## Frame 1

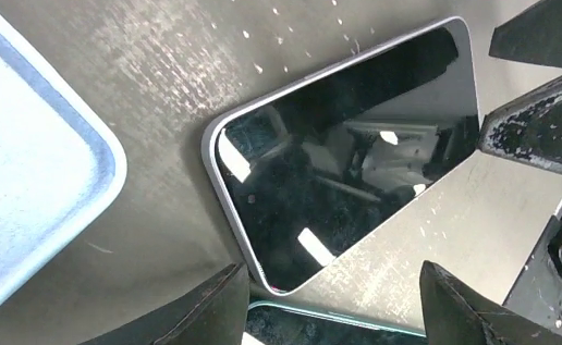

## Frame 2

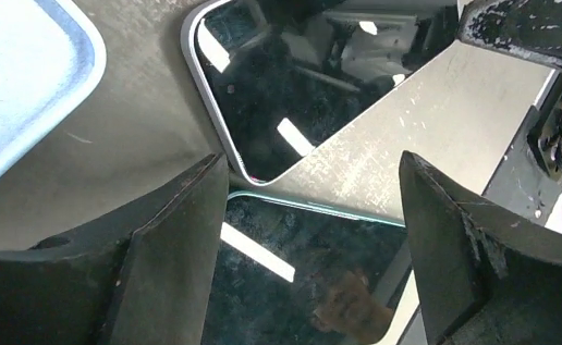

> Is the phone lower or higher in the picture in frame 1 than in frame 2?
lower
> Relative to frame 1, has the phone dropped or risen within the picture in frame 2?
risen
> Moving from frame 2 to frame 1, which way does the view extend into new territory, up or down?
up
